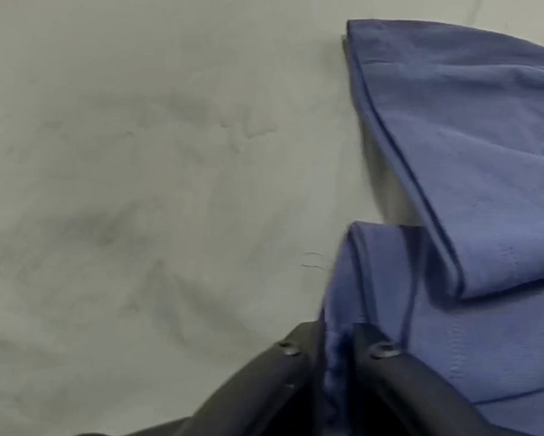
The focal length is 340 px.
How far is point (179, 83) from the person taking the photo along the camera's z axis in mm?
227

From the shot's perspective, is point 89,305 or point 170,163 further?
point 170,163

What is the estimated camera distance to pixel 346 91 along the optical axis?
212 mm

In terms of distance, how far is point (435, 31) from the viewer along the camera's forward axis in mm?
224

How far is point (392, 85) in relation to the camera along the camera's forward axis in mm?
205

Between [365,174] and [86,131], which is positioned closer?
[365,174]

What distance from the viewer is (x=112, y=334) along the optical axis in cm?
14.8

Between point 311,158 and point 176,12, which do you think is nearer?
point 311,158

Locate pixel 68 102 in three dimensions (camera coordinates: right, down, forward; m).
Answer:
(-0.173, -0.088, 0.239)

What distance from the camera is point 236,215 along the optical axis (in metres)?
0.17

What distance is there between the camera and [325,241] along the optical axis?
0.16 m

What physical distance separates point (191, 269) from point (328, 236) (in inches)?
2.61

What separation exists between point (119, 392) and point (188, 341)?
1.75 inches

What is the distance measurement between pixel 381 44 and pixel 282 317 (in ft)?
0.68

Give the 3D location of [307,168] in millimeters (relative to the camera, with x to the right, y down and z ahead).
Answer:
(19, -26, 175)

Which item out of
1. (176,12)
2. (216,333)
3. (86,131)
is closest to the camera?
(216,333)

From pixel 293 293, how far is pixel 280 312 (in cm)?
1.0

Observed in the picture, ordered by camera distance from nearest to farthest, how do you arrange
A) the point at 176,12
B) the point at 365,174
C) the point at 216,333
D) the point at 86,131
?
the point at 216,333 → the point at 365,174 → the point at 86,131 → the point at 176,12

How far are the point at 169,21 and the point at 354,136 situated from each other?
22.7 centimetres

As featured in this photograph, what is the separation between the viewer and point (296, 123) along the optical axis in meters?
0.19

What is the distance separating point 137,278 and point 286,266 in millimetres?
73

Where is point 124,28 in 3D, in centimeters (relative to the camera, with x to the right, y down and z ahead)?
(-16.2, -18.6, 29.4)

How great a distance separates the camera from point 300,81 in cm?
21.0
